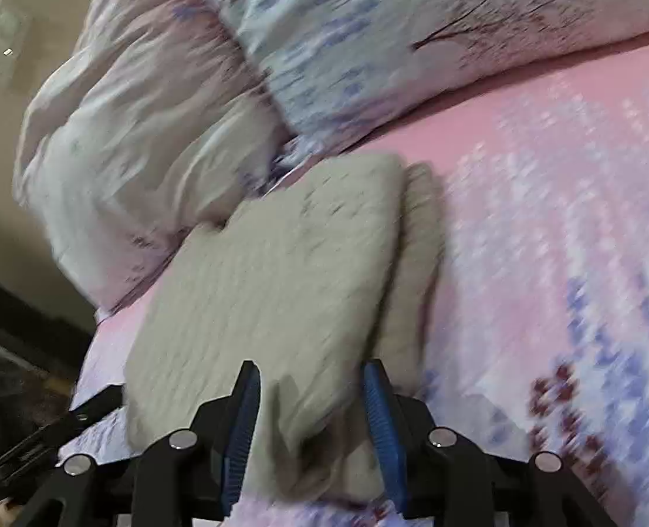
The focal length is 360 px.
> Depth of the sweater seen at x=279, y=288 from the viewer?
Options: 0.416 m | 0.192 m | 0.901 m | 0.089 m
0.192 m
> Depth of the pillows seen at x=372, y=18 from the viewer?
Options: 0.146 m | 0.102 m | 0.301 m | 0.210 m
0.210 m
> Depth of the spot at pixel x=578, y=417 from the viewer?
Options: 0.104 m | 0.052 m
0.104 m
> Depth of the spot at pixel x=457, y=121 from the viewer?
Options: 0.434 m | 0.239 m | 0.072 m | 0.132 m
0.239 m
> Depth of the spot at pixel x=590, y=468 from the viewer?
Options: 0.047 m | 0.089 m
0.089 m
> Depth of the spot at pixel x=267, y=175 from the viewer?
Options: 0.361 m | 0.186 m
0.361 m
